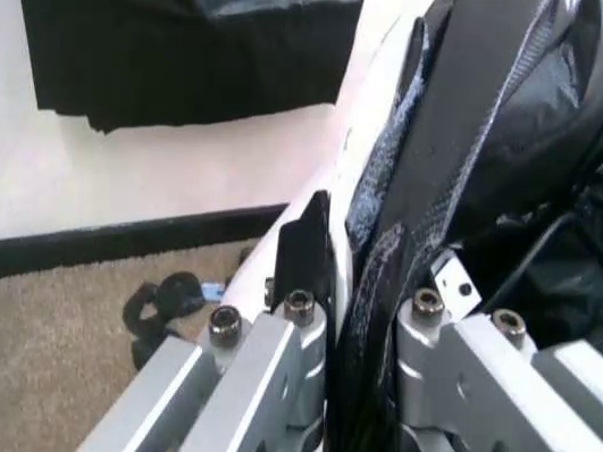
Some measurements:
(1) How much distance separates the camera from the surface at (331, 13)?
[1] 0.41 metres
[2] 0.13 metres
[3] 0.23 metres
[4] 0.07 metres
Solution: [1] 0.41 metres
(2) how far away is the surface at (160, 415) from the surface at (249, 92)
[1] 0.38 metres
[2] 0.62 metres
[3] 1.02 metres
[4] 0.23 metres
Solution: [1] 0.38 metres
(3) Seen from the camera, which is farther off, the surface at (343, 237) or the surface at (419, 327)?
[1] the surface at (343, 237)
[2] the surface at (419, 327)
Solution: [1] the surface at (343, 237)
